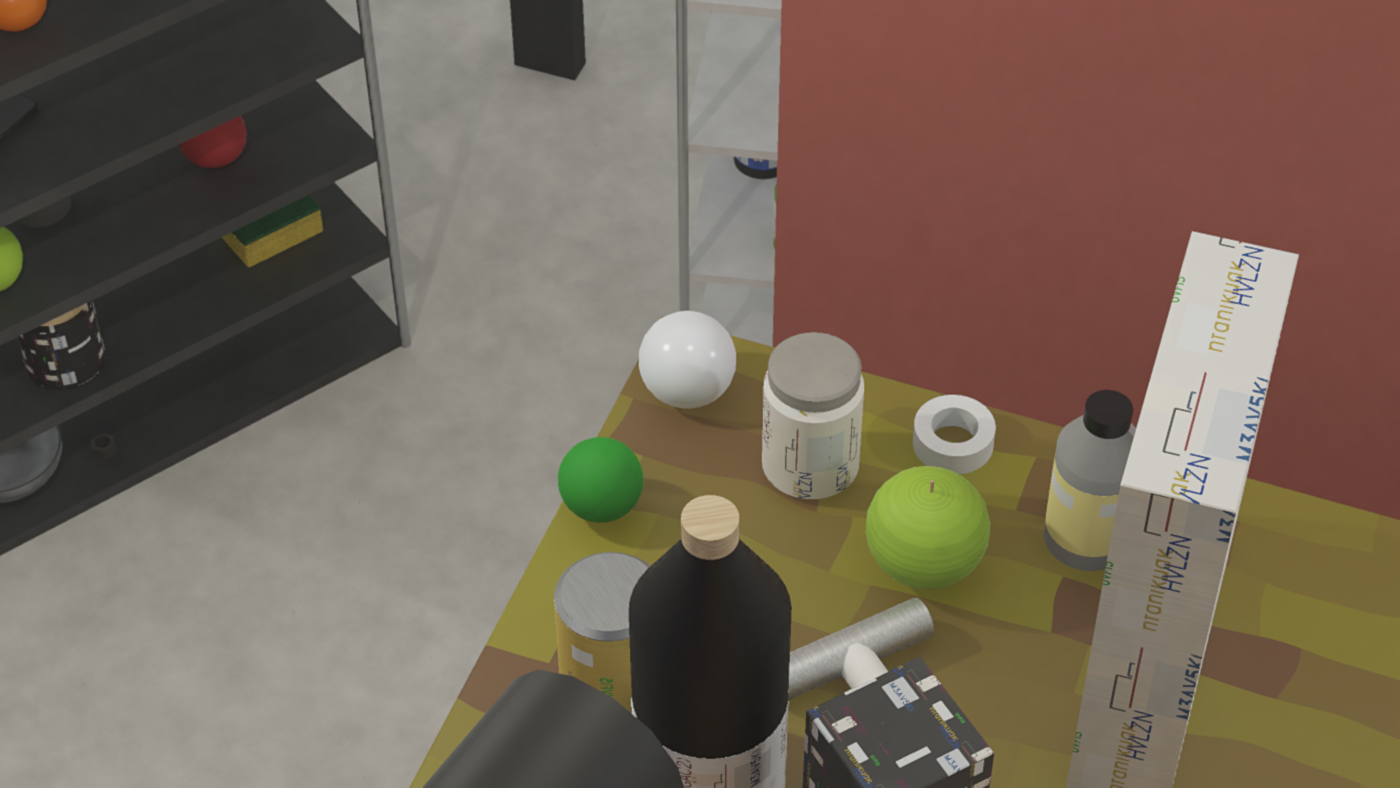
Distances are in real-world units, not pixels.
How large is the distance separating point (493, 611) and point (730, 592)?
58.95 inches

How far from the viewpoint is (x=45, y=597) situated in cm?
288.0

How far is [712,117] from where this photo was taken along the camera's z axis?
280.1 centimetres

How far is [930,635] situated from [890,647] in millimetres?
31

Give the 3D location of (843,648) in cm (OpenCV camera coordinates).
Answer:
(9.0, 16.0, 167.5)

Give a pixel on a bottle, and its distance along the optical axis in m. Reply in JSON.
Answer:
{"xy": [713, 654], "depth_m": 1.403}

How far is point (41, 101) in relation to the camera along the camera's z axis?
2.72 meters

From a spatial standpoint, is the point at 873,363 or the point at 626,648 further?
the point at 873,363

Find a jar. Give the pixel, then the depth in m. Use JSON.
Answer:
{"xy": [812, 416], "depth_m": 1.722}

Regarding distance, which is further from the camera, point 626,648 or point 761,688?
point 626,648

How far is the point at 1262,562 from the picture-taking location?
1.75 m

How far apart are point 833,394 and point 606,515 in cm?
17.0

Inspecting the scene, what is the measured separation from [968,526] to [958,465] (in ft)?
0.36

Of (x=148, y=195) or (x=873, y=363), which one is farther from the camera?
(x=148, y=195)

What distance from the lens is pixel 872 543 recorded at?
1.71 metres

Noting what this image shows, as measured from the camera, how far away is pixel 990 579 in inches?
68.61

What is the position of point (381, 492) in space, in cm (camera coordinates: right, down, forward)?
(-35.5, 11.0, 297.6)

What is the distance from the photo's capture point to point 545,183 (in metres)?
3.31

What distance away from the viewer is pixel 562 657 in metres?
1.61
